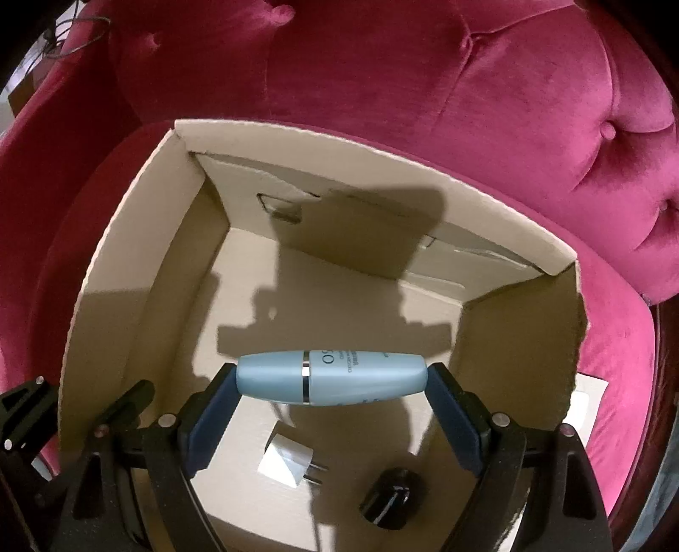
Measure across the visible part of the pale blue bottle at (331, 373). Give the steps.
True size: about 2.5 cm
Opposite edges: (331, 350), (331, 406)
Apparent size = 406 - 350 = 56 px
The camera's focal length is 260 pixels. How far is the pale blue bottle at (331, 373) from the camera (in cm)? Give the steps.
Depth = focal length * true size / apparent size = 260 * 2.5 / 56 = 11.6 cm
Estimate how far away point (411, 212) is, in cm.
11.2
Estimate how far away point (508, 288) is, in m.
0.140
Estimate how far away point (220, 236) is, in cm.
19.1
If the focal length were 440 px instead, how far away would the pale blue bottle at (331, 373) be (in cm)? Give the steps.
Depth = focal length * true size / apparent size = 440 * 2.5 / 56 = 19.6 cm
